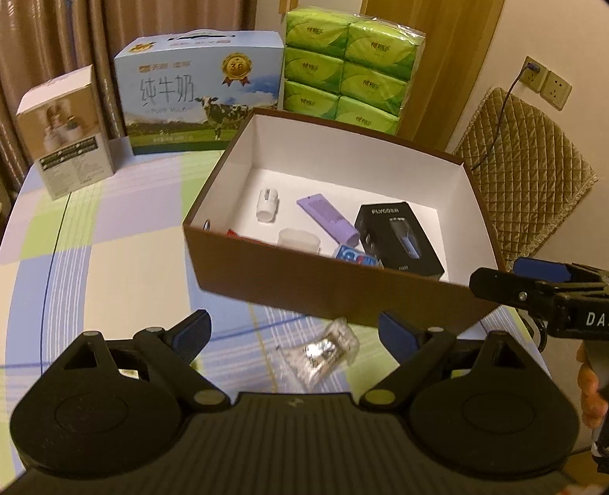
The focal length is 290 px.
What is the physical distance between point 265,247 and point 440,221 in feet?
1.15

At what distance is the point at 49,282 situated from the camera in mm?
289

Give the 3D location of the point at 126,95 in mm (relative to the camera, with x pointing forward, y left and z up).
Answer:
(366, 291, 249)

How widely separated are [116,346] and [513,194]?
3.016ft

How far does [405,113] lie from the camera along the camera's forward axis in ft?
2.44

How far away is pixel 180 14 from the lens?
84.0 cm

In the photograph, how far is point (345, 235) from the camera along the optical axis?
1.262 feet

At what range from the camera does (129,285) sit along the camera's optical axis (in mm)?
319

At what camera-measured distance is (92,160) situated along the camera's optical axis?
0.38 metres

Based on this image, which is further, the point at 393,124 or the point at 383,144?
the point at 393,124

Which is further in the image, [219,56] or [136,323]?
[219,56]

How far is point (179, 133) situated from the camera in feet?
1.48

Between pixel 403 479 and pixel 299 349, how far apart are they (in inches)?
10.58

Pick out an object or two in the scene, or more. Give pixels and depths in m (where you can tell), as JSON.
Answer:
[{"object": "milk carton", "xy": [203, 99], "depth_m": 0.412}, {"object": "table", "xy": [108, 268], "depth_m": 0.324}, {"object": "open box", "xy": [321, 284], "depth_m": 0.275}, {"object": "clear wrapper", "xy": [321, 353]}]

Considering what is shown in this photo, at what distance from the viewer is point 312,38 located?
0.46 m

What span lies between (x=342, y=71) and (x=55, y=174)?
0.56 metres

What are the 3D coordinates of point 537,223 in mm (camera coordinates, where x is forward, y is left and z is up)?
(616, -648, 64)
